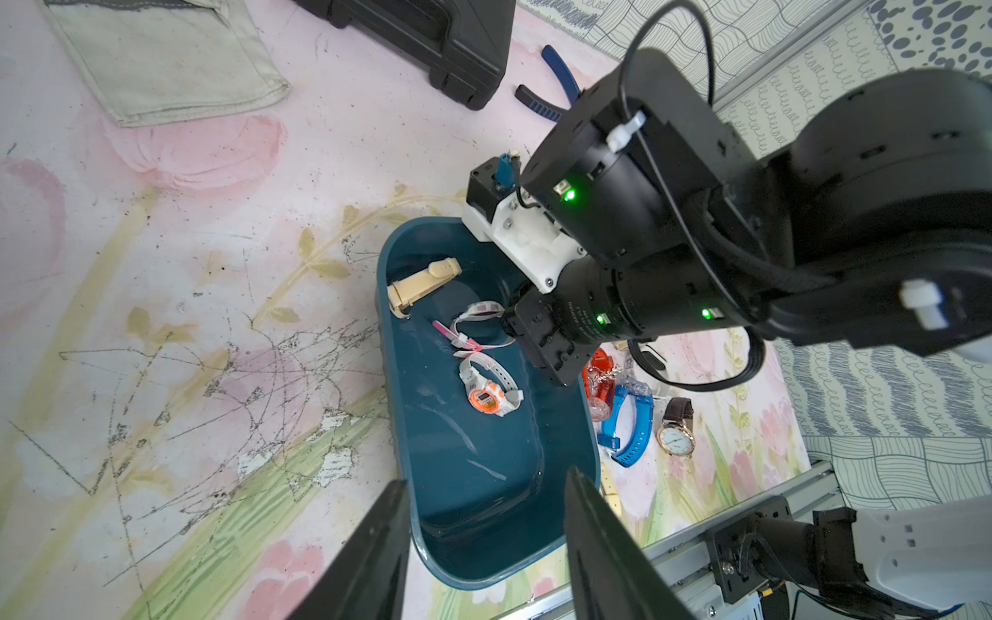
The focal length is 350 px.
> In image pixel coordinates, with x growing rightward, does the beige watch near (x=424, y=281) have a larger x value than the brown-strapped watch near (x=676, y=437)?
no
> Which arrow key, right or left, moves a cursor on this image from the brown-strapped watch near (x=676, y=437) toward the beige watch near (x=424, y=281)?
left
